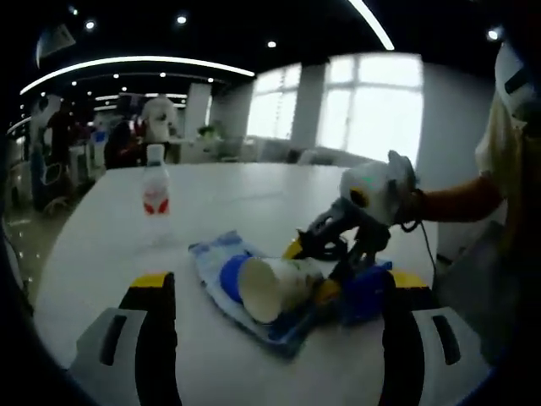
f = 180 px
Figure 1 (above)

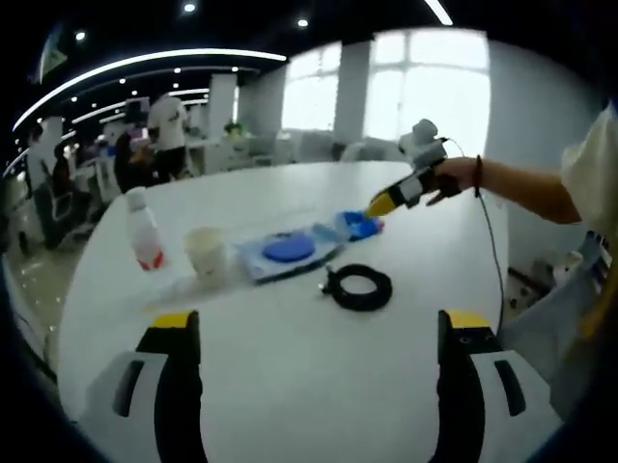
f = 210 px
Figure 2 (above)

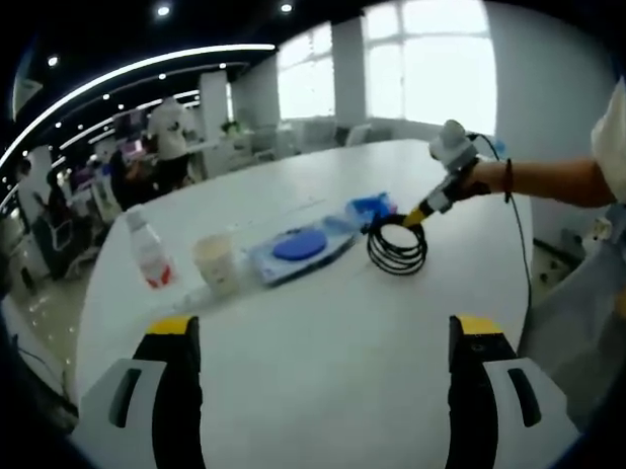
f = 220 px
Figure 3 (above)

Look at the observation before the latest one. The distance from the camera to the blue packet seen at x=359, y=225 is fifty centimetres.
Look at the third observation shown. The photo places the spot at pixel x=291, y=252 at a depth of thirty-eight centimetres.
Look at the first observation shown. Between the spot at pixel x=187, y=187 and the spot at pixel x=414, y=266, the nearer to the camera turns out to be the spot at pixel x=414, y=266.
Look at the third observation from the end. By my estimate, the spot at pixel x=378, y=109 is two hundred three centimetres from the camera.
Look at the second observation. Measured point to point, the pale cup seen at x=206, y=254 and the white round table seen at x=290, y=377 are twenty centimetres apart.
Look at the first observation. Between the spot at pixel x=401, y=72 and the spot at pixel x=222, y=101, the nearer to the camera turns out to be the spot at pixel x=401, y=72.
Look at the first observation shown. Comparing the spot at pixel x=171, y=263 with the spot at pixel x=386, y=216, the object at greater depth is the spot at pixel x=171, y=263.
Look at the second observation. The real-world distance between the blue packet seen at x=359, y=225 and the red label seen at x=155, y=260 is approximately forty-four centimetres.
